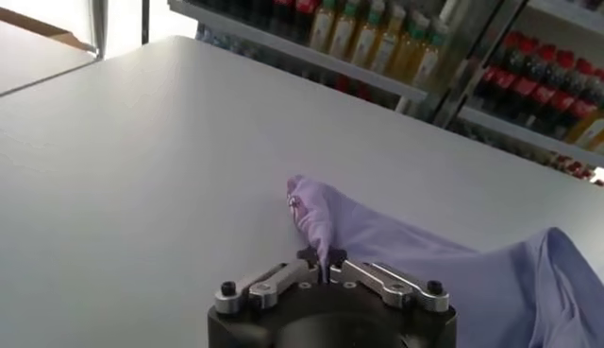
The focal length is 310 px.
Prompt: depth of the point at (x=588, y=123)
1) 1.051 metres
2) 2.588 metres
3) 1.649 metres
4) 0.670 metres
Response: 1)

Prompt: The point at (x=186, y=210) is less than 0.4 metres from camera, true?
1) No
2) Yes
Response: 2)

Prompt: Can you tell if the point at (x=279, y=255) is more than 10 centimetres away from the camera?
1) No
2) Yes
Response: 2)

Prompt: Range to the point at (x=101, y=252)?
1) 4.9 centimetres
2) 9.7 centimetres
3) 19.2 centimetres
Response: 3)

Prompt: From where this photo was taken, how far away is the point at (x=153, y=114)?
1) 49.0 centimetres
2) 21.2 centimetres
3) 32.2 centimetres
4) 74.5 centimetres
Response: 3)

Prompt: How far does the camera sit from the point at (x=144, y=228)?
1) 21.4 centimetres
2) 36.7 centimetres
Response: 1)

